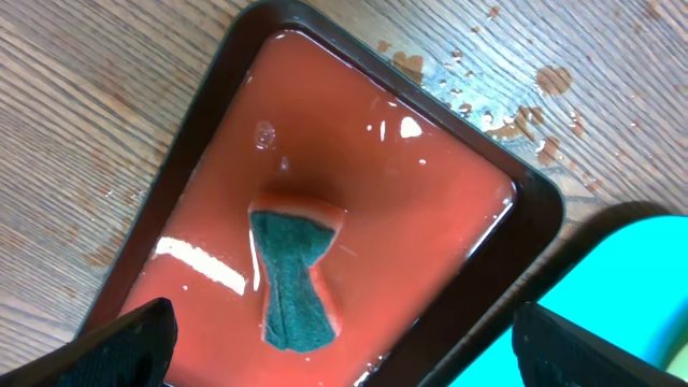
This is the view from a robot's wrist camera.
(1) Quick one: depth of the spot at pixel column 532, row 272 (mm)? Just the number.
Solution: 233
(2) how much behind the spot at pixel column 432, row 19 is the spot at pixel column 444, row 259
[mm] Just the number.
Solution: 40
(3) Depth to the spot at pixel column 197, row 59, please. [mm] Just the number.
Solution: 188
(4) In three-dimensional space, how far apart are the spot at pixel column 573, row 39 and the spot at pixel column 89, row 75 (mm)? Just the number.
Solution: 264
